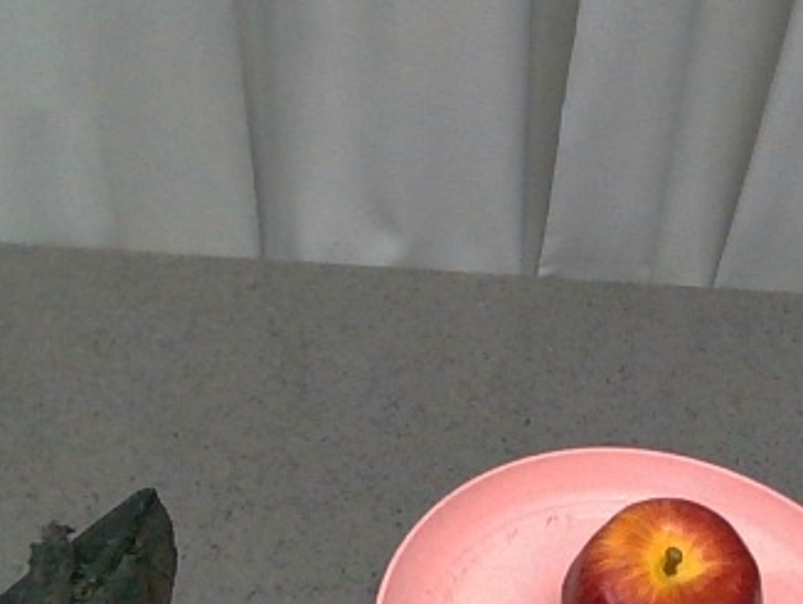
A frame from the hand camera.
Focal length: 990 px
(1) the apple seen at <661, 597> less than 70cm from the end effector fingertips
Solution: Yes.
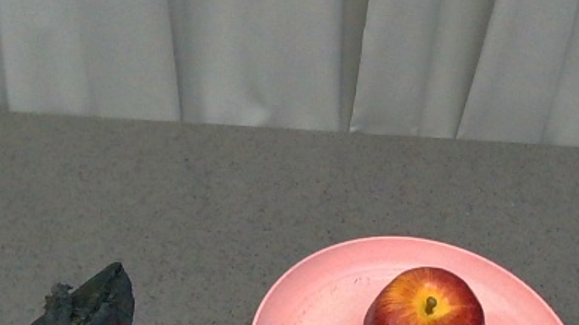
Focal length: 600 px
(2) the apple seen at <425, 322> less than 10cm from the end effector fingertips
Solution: No.
